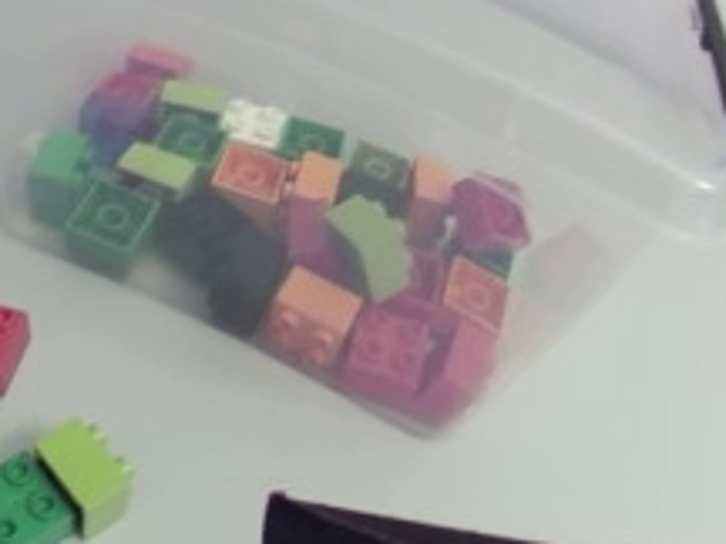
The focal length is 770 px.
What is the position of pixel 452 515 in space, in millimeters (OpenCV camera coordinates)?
(41, 96, 303)

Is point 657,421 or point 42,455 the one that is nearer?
point 42,455

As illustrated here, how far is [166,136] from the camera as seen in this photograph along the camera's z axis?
0.245 m

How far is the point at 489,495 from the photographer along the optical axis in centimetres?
31.4

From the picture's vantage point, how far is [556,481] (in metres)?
0.329

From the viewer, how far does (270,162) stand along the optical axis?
0.784 ft

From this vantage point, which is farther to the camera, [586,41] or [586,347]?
[586,347]

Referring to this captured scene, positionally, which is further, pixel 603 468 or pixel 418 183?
pixel 603 468

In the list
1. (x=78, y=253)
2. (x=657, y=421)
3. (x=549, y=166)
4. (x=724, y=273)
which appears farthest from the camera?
(x=724, y=273)

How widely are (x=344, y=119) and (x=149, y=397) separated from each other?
0.148 metres

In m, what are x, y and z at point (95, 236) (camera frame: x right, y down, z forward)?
(-0.110, -0.015, 0.304)

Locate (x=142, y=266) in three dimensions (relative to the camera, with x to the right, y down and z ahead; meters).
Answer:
(-0.091, -0.002, 0.309)

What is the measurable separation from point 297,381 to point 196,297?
0.055m

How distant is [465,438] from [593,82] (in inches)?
6.70

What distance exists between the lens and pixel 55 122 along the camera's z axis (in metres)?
0.258

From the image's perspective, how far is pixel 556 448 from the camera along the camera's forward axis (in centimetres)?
34.1

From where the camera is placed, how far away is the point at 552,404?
35.6cm

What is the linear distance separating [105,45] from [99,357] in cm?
13.6

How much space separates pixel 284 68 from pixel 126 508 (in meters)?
0.164

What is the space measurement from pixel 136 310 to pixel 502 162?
0.184 m

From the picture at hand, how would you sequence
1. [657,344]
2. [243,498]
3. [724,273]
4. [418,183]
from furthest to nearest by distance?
[724,273] → [657,344] → [243,498] → [418,183]

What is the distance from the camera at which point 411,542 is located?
0.077 meters

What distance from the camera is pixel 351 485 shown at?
0.976ft
